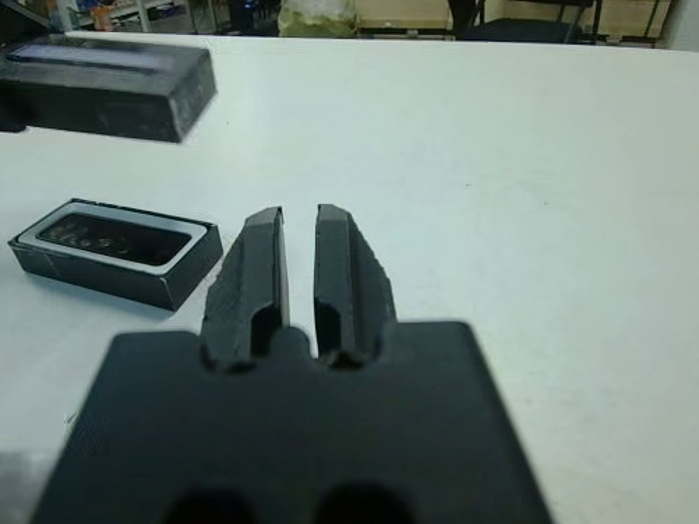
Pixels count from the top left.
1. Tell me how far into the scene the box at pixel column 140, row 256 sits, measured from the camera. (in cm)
around 20.6 centimeters
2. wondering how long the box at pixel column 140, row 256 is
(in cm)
around 10.5 centimeters
